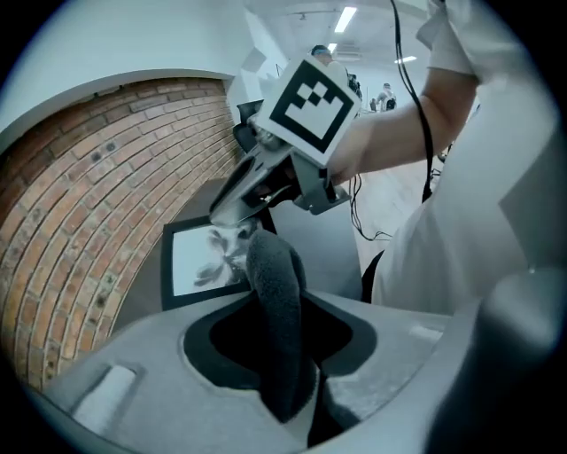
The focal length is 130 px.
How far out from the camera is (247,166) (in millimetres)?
163

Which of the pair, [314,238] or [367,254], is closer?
[314,238]

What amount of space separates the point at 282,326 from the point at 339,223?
1.200 feet

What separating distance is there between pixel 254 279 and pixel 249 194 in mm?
79

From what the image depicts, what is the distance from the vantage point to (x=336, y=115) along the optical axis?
8.3 centimetres

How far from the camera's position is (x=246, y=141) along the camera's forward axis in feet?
2.861

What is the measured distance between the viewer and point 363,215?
1.339m

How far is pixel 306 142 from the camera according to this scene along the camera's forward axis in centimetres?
9.3

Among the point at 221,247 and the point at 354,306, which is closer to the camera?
the point at 354,306

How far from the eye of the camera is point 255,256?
104 millimetres

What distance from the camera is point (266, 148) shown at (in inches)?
4.55

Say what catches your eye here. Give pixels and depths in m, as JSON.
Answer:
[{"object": "dark grey cloth", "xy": [276, 302], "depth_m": 0.086}]

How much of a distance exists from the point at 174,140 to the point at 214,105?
1.642ft

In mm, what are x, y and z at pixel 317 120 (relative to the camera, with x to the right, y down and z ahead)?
(27, -79, 84)

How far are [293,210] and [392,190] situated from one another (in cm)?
195.3

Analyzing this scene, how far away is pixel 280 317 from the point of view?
0.269 feet

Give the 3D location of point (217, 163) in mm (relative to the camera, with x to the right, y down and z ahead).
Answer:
(-472, -456, 896)

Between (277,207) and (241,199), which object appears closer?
(241,199)
